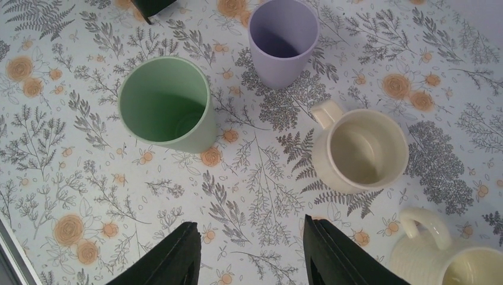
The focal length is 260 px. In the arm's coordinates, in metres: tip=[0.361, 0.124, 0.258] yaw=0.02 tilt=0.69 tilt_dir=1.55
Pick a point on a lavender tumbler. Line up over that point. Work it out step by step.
Lavender tumbler: pixel (283, 25)
Where the gripper would land: (253, 216)
Gap right in the picture ≈ 0.037 m
Gap up in the picture ≈ 0.230 m
Picture right, in the arm's axes = (cos(yaw), sin(yaw)) = (cos(0.02), sin(0.02)) = (1.000, 0.020)
Picture up, in the arm's axes = (-sin(yaw), cos(yaw)) = (-0.020, 1.000)
Move = gap right × picture right + gap up × picture up = 0.037 × (1.000, 0.020) + 0.230 × (-0.020, 1.000) = (0.032, 0.231) m
Target = tip + move = (0.361, 0.124) + (0.032, 0.231) = (0.393, 0.355) m
Distance to move = √(0.032² + 0.231²) = 0.233 m
Already lined up (within 0.02 m)? 0.233 ≥ 0.02, so no
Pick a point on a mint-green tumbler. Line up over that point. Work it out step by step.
Mint-green tumbler: pixel (166, 112)
Where the gripper would land: (253, 216)
Gap right in the picture ≈ -0.109 m
Gap up in the picture ≈ 0.126 m
Picture right, in the arm's axes = (cos(yaw), sin(yaw)) = (cos(0.02), sin(0.02)) = (1.000, 0.020)
Picture up, in the arm's axes = (-sin(yaw), cos(yaw)) = (-0.020, 1.000)
Move = gap right × picture right + gap up × picture up = -0.109 × (1.000, 0.020) + 0.126 × (-0.020, 1.000) = (-0.112, 0.124) m
Target = tip + move = (0.361, 0.124) + (-0.112, 0.124) = (0.249, 0.248) m
Distance to move = √((-0.112)² + 0.124²) = 0.167 m
Already lined up (within 0.02 m)? 0.167 ≥ 0.02, so no
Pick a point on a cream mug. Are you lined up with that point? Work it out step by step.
Cream mug: pixel (360, 149)
Where the gripper would land: (253, 216)
Gap right in the picture ≈ 0.148 m
Gap up in the picture ≈ 0.088 m
Picture right, in the arm's axes = (cos(yaw), sin(yaw)) = (cos(0.02), sin(0.02)) = (1.000, 0.020)
Picture up, in the arm's axes = (-sin(yaw), cos(yaw)) = (-0.020, 1.000)
Move = gap right × picture right + gap up × picture up = 0.148 × (1.000, 0.020) + 0.088 × (-0.020, 1.000) = (0.146, 0.091) m
Target = tip + move = (0.361, 0.124) + (0.146, 0.091) = (0.507, 0.215) m
Distance to move = √(0.146² + 0.091²) = 0.172 m
Lined up (within 0.02 m)? 0.172 ≥ 0.02, so no
